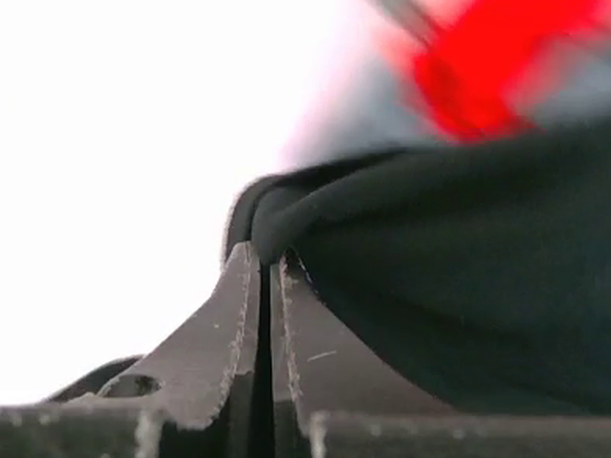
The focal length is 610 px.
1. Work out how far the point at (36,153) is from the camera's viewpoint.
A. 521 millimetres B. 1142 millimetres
A
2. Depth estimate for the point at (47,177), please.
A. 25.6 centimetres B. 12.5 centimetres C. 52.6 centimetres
C
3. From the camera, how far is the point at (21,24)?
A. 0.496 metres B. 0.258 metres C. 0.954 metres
A
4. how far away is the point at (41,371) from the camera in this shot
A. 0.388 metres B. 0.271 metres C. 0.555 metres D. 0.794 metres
C
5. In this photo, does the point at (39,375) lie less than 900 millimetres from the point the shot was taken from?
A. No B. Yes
B
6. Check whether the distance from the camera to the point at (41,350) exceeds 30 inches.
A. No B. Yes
A
